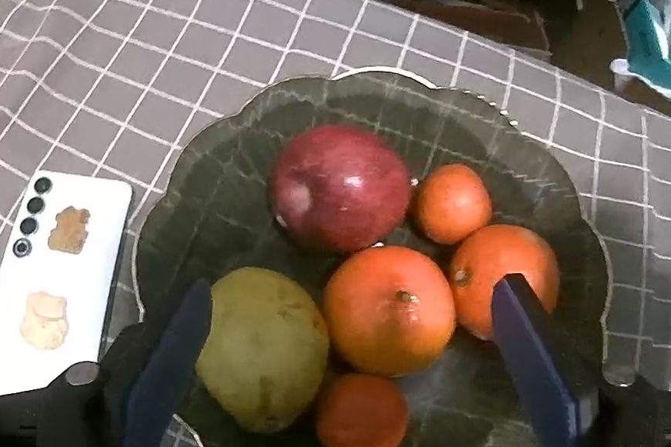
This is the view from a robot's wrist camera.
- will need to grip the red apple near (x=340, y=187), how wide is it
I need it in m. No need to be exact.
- approx. 0.07 m
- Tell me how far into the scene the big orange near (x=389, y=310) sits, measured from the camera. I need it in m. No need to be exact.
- approx. 0.20 m
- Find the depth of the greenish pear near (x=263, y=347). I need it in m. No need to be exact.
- approx. 0.18 m
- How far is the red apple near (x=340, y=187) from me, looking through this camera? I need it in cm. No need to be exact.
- approx. 23 cm
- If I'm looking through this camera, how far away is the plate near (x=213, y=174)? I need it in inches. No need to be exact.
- approx. 11 in
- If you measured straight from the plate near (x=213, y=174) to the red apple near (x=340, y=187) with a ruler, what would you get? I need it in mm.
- approx. 88 mm
